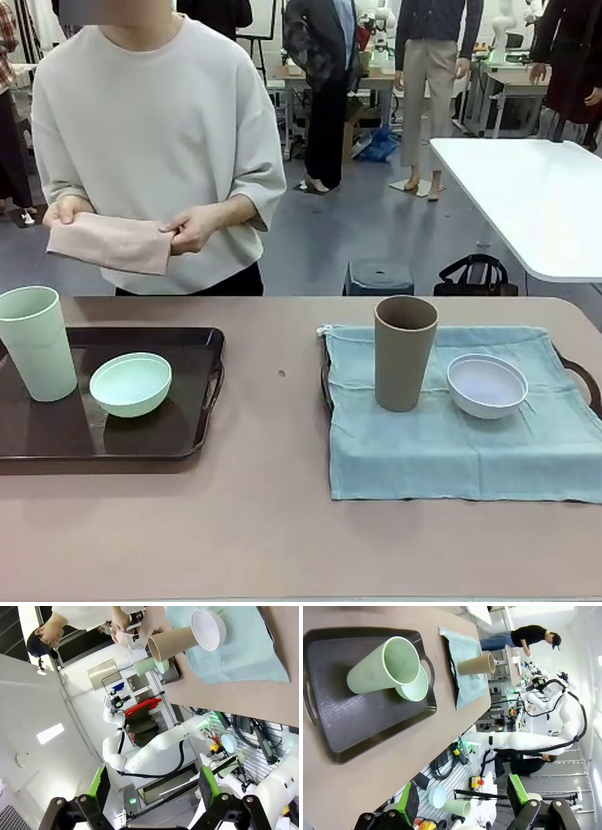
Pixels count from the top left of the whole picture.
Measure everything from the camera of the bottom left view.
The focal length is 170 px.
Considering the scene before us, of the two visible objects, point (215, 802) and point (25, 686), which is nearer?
point (215, 802)

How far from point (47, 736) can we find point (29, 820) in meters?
1.484

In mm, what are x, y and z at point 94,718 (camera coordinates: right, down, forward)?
(-1465, -77, 4326)

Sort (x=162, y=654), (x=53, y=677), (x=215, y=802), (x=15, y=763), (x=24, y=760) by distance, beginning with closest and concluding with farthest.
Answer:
1. (x=215, y=802)
2. (x=162, y=654)
3. (x=15, y=763)
4. (x=24, y=760)
5. (x=53, y=677)

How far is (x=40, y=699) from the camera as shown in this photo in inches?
100.57

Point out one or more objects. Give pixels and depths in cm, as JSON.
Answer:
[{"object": "brown cup", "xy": [172, 643], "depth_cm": 44.4}]

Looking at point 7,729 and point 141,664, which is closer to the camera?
point 141,664

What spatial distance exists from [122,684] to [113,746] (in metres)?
3.237

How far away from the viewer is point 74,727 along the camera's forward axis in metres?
3.854

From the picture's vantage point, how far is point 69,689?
13.053 feet

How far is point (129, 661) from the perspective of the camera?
410.0 cm

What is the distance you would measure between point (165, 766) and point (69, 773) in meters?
2.801

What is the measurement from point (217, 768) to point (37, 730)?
2487 millimetres

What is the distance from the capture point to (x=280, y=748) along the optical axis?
51.6 centimetres

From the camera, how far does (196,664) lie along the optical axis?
578mm

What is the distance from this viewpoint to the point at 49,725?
2655 millimetres

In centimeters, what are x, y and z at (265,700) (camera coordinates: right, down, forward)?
(28.8, -5.3, 35.1)

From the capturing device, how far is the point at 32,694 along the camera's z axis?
2.292 metres
